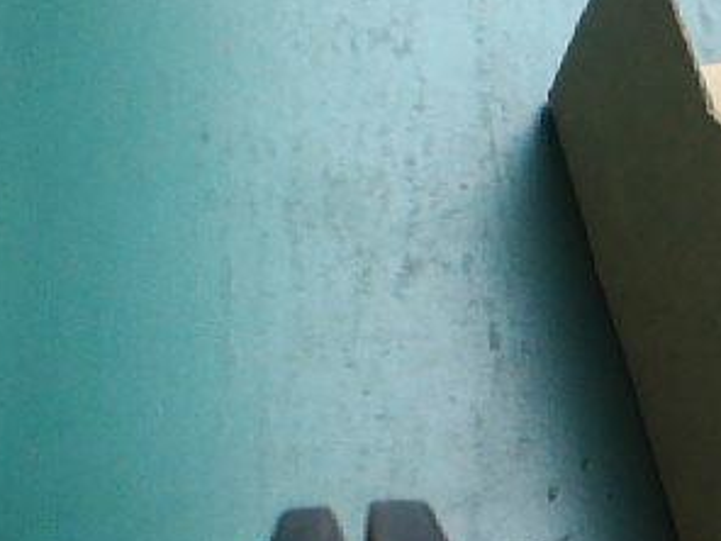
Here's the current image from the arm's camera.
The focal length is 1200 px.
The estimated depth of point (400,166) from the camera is 0.379m.
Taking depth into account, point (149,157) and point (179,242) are 0.030m apart.
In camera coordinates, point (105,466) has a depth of 0.340m.
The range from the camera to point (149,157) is 0.374m.
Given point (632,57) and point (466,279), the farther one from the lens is point (466,279).
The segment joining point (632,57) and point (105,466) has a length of 0.183m.
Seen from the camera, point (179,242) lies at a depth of 0.365m.
